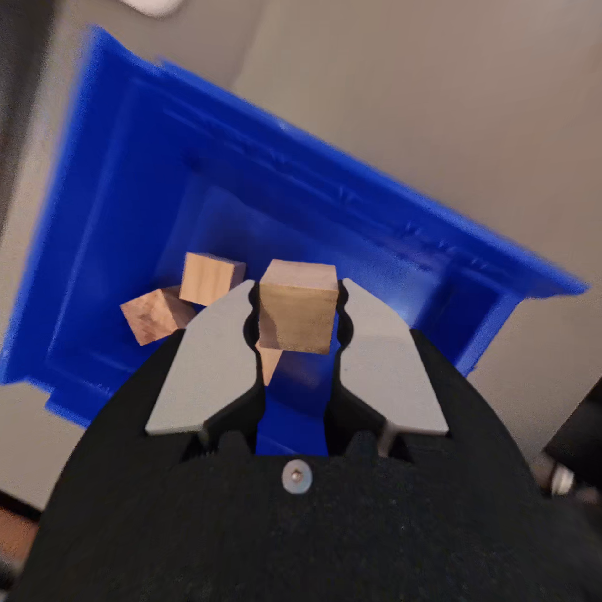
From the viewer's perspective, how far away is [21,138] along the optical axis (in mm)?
232

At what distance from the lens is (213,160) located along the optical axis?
0.220 meters

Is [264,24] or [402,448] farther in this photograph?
[264,24]

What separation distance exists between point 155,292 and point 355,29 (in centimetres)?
26.6

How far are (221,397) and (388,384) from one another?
0.152 feet

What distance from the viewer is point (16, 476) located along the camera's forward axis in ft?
0.964

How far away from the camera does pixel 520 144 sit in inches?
8.29

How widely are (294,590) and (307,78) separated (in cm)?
28.6

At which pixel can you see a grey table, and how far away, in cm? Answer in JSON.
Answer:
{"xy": [456, 114], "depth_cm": 20.9}

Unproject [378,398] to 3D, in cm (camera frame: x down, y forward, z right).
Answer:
(2.6, 6.8, 2.1)

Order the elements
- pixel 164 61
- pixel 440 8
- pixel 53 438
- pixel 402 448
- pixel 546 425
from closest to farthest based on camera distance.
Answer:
pixel 402 448 → pixel 164 61 → pixel 440 8 → pixel 546 425 → pixel 53 438

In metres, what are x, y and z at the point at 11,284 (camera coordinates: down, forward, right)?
(-0.016, 0.257, -0.294)

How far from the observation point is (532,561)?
0.042 meters

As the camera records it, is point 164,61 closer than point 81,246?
Yes

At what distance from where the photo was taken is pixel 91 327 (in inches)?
8.05

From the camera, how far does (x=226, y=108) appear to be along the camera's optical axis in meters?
0.129

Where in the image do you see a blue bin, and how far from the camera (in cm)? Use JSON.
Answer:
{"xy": [228, 182], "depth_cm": 22.7}

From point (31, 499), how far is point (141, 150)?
41.7cm

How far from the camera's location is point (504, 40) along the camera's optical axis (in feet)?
0.649
